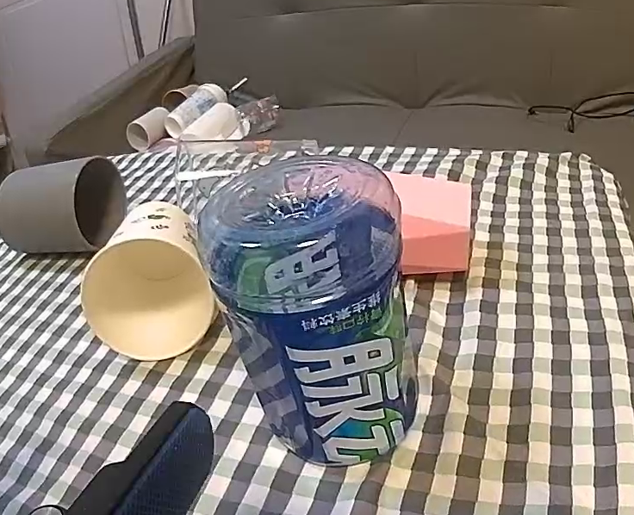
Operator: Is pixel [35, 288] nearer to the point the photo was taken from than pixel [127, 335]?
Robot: No
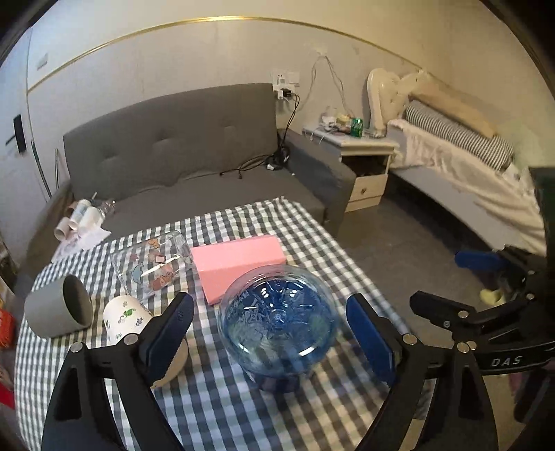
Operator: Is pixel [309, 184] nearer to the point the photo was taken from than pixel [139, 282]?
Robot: No
